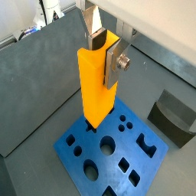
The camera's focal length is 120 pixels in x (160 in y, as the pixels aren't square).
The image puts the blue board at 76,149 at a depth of 33.9 centimetres.
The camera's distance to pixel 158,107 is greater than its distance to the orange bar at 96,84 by 23.3 centimetres.
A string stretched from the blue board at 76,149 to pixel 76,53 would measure 28.1 centimetres.
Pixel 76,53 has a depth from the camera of 47.6 centimetres.
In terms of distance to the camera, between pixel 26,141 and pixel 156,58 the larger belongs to pixel 156,58.
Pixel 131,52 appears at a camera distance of 60.3 centimetres.
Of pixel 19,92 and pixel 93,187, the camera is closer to pixel 93,187.
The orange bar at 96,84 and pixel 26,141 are 36.1 centimetres apart.
